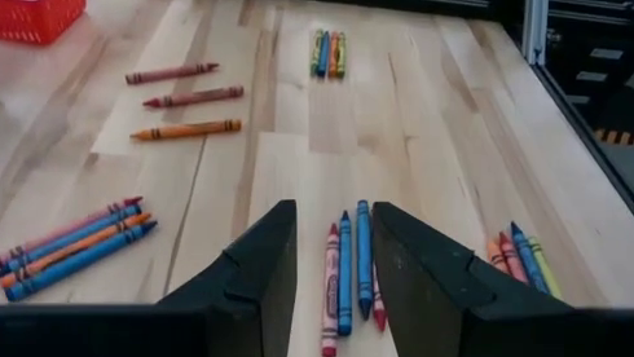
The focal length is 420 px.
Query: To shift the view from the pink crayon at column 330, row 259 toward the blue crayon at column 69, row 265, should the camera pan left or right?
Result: left
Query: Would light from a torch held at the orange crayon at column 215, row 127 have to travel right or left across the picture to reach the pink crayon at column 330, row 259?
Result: right
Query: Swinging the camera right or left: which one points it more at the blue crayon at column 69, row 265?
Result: left
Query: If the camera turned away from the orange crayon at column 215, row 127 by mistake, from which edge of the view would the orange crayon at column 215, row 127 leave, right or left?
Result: left
